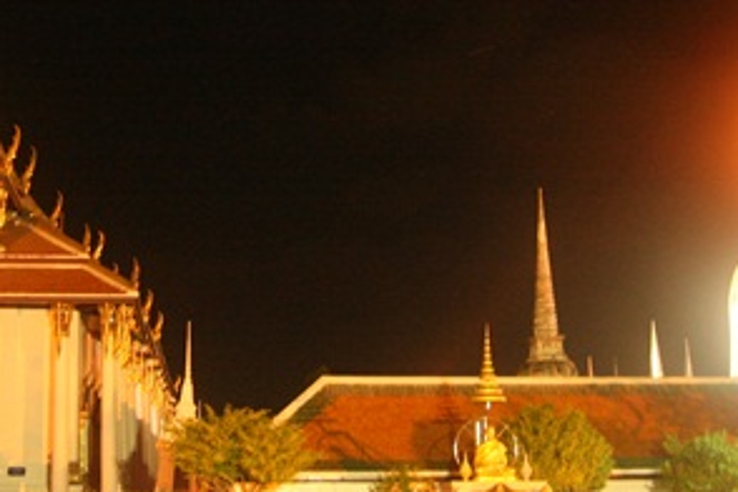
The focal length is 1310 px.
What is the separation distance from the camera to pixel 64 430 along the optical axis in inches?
914

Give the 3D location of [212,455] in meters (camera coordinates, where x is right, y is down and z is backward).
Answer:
(-2.58, 3.44, -21.61)

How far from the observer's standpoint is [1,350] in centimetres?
2427

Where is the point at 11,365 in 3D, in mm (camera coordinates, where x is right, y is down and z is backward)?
(-6625, 2203, -24182)

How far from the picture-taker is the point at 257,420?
2214cm

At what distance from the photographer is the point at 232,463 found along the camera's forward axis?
71.1 ft

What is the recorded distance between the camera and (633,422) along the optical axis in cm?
2815

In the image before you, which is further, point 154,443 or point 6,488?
point 154,443

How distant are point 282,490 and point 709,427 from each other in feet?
31.3

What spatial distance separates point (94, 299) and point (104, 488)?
10.9 ft

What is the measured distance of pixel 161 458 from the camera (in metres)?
39.8

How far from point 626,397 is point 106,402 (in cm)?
1157

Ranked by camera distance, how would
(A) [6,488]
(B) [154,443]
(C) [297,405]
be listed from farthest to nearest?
(B) [154,443] > (C) [297,405] > (A) [6,488]

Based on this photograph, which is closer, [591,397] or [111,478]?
[111,478]

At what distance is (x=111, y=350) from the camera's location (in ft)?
88.0

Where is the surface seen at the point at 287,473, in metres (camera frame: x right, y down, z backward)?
(-1.36, 3.76, -21.82)

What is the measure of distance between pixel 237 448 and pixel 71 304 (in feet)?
15.3

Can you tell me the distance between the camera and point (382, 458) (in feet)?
84.3

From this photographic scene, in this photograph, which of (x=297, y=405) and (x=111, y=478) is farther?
(x=297, y=405)

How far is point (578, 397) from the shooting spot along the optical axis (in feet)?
94.9

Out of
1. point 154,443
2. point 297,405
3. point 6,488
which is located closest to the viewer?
point 6,488

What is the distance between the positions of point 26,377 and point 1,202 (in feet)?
12.0

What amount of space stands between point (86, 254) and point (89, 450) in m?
4.57
